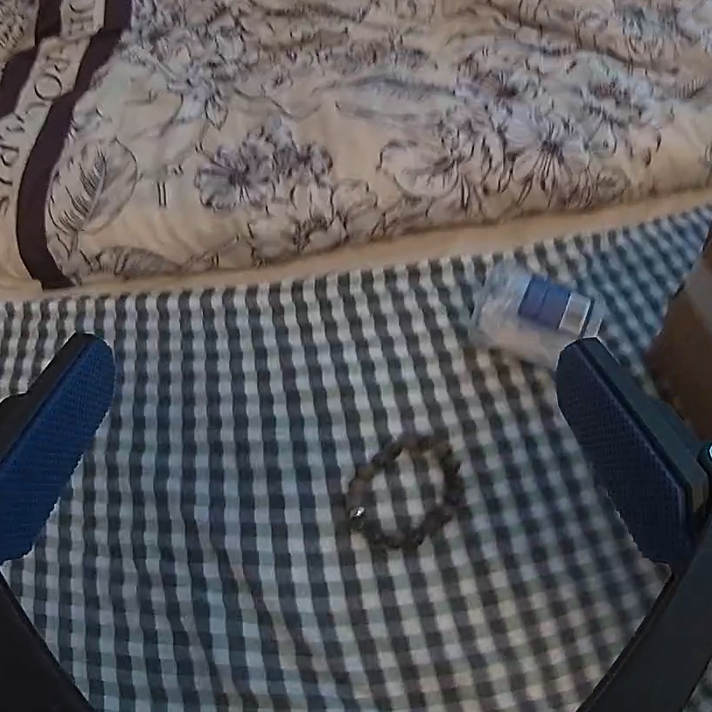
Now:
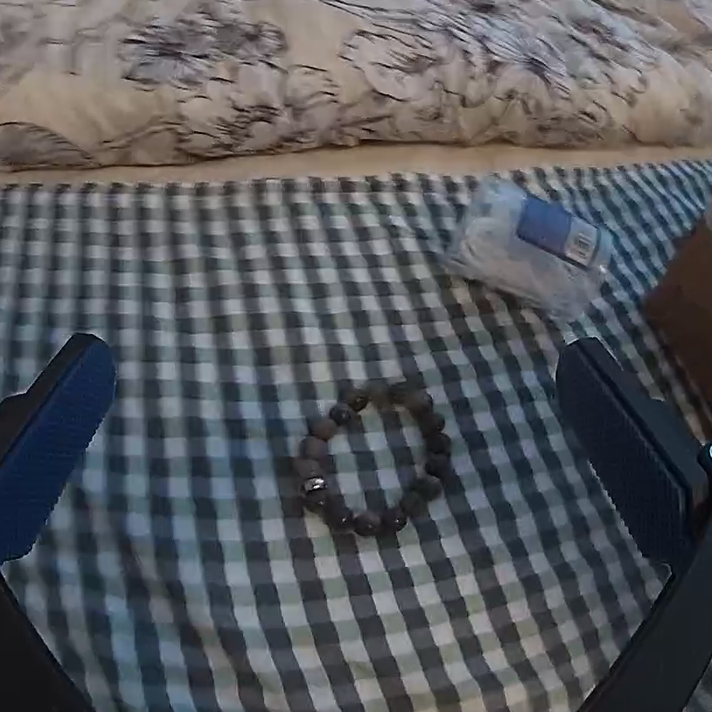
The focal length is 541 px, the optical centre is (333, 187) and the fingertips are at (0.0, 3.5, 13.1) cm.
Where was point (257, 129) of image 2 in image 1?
[315, 237]
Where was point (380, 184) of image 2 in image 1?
[419, 270]
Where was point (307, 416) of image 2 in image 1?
[356, 462]
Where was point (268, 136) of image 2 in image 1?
[325, 241]
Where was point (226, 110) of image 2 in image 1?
[287, 225]
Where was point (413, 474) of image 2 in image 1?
[434, 504]
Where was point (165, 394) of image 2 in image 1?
[250, 451]
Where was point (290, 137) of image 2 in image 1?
[343, 240]
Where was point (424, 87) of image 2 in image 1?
[451, 184]
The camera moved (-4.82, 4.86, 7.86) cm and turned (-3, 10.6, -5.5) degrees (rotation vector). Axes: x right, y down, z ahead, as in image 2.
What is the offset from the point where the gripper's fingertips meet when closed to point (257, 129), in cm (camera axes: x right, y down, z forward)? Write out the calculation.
Match in image 1: (315, 237)
Lens distortion: small
Without the rotation = (315, 237) rotated by (3, -10.6, 5.5) degrees = (210, 202)
Shift in y = 202 - 129 = 73 px
Pixels from centre = 202 - 187 = 15 px
Depth = (focal length × move down - pixels from centre × move ahead) / shift = (541 × 4.86 - 15 × 7.86) / 73 = (2629.26 - 117.9) / 73 = 2511.36 / 73 = 34.4 cm
Right of the camera = (x - centre x) × depth / focal length = (257 - 333) × 34.4 / 541 = -4.8 cm
Down from the camera = (y - centre y) × depth / focal length = (129 - 187) × 34.4 / 541 = -3.7 cm
Offset = (right, down, depth) - fingertips = (-4.8, -3.7, 34.4) - (0.0, 3.5, 13.1) = (-4.8, -7.2, 21.3) cm
Is that point where the fingertips would close? no
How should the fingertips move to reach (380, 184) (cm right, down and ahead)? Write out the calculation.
Match in image 1: (419, 270)
Lens distortion: small
Without the rotation = (419, 270) rotated by (3, -10.6, 5.5) degrees = (311, 243)
Shift in x = 311 - 380 = -69 px
Pixels from centre = 311 - 333 = -22 px
Depth = (focal length × move right - pixels from centre × move ahead) / shift = (541 × (-4.82) - (-22) × 7.86) / (-69) = (-2607.62 - (-172.92)) / (-69) = -2434.7 / (-69) = 35.3 cm
Right of the camera = (x - centre x) × depth / focal length = (380 - 333) × 35.3 / 541 = 3.1 cm
Down from the camera = (y - centre y) × depth / focal length = (184 - 187) × 35.3 / 541 = -0.2 cm
Offset = (right, down, depth) - fingertips = (3.1, -0.2, 35.3) - (0.0, 3.5, 13.1) = (3.1, -3.7, 22.2) cm
Is that point where the fingertips would close? no
